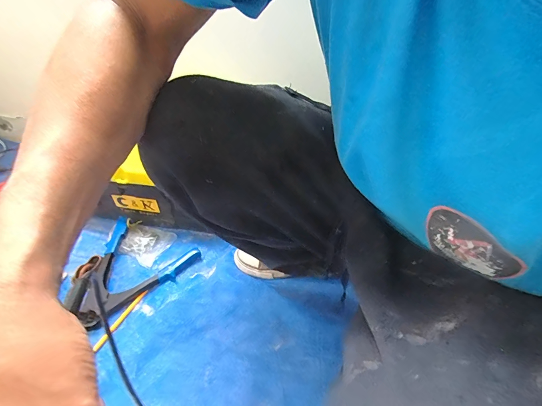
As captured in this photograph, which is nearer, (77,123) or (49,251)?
(49,251)

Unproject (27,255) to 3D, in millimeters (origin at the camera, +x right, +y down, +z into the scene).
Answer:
(-133, 29, 170)

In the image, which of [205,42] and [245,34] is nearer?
[205,42]

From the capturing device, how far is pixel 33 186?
0.188 meters

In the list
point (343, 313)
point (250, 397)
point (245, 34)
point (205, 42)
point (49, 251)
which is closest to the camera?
point (49, 251)

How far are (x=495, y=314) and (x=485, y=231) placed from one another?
6.4cm

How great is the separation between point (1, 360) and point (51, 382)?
2.6cm

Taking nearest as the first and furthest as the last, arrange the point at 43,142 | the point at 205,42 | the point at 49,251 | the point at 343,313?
the point at 49,251, the point at 43,142, the point at 205,42, the point at 343,313

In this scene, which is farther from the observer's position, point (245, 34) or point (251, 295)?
point (251, 295)

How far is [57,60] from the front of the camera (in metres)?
0.230

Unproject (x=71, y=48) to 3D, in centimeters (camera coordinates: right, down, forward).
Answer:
(-14.9, -11.5, 23.3)

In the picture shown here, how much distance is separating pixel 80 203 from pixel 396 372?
0.751ft

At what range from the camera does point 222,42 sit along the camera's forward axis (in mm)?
363

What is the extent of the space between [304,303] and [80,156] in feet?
1.585

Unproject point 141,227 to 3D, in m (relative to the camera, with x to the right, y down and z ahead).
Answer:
(-0.301, 0.058, 0.720)

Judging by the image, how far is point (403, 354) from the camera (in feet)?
0.617

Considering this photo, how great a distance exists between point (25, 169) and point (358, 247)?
0.864 ft

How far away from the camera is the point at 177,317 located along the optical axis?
57.6 centimetres

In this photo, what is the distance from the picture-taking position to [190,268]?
0.662 meters

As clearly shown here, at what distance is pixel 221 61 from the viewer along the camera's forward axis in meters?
0.380

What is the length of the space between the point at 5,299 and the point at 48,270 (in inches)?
0.96

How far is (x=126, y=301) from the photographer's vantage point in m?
0.595

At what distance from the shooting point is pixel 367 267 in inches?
10.80
